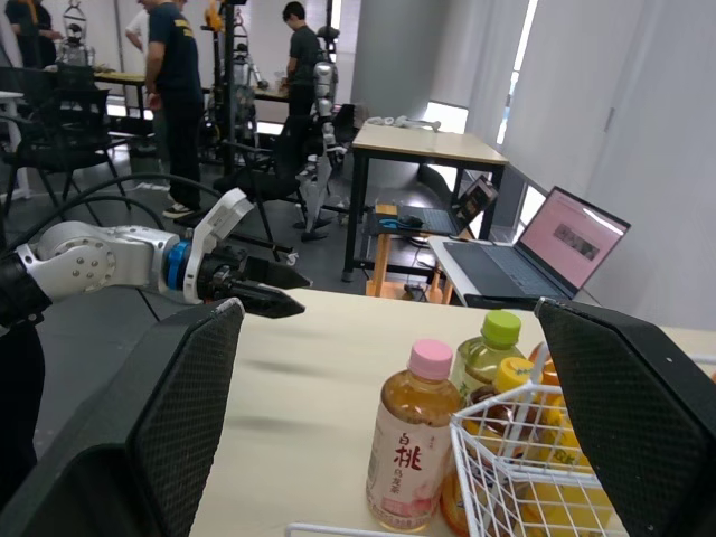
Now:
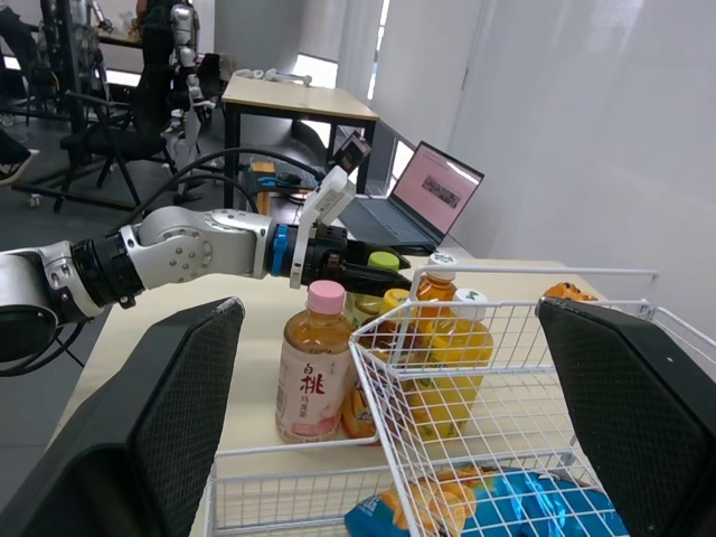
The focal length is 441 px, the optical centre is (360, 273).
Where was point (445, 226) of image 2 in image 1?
[580, 280]
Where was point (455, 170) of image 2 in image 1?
[594, 218]
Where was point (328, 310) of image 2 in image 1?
[432, 374]
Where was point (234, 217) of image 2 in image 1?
moved
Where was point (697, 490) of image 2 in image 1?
on the gripper
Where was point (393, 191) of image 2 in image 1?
[520, 239]
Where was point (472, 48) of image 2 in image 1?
[619, 86]
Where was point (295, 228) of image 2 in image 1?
moved
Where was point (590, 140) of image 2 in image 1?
out of view
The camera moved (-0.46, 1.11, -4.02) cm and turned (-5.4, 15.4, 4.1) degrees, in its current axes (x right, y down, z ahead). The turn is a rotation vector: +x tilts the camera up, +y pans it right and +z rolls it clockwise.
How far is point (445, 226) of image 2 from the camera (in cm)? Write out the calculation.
In image 1: (580, 280)
Lens distortion: small
With the camera's turn undone = (580, 280) rotated by (5.4, -15.4, -4.1) degrees = (446, 229)
Shift in y = 229 - 226 = 3 px, too small to triangulate
Depth ~ 110.9 cm
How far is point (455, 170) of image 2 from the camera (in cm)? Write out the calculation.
In image 1: (594, 218)
Lens distortion: small
With the camera's turn undone = (594, 218) rotated by (5.4, -15.4, -4.1) degrees = (455, 171)
Shift in y = 171 - 170 = 1 px, too small to triangulate
Depth ~ 116.6 cm
